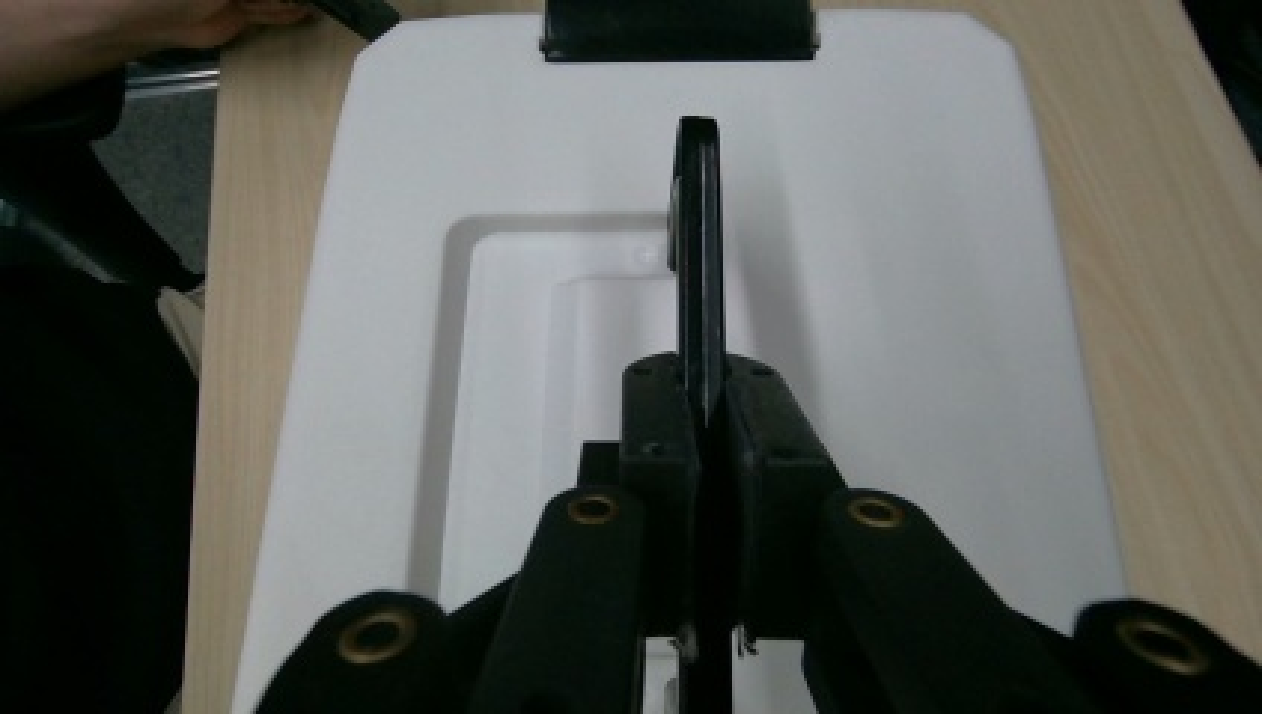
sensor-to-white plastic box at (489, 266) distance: 157 mm
